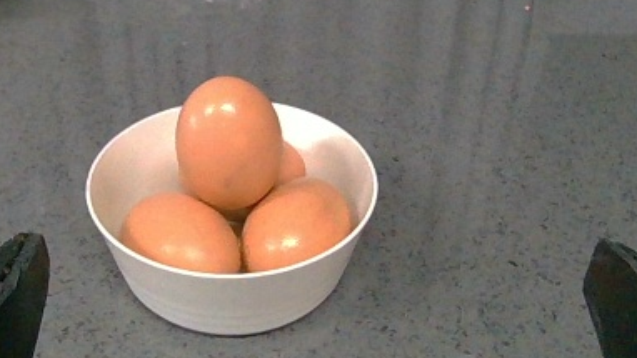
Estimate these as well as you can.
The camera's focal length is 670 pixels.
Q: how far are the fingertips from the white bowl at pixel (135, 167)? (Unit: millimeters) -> It's 212 mm.
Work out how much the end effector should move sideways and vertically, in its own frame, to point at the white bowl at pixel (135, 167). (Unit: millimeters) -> It's 62 mm left and 105 mm down.
